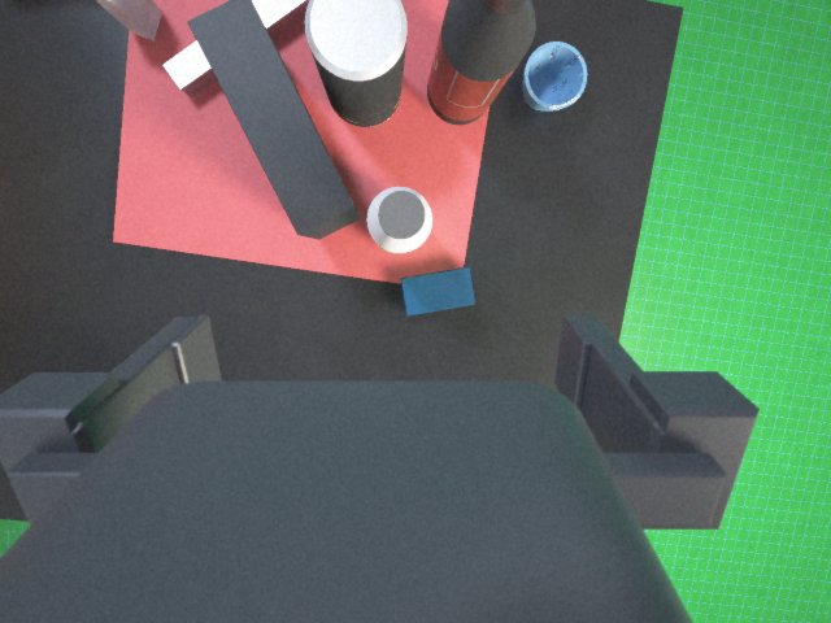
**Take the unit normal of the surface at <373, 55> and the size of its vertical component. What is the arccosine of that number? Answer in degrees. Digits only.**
0

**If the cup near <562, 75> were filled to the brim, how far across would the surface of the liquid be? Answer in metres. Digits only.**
0.047

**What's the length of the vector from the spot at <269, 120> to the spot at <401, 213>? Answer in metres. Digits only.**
0.117

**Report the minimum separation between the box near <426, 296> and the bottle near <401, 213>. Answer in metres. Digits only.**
0.023

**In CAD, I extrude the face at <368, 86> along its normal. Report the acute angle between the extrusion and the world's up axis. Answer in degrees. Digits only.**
90

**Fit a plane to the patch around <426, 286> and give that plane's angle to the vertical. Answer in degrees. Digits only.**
90

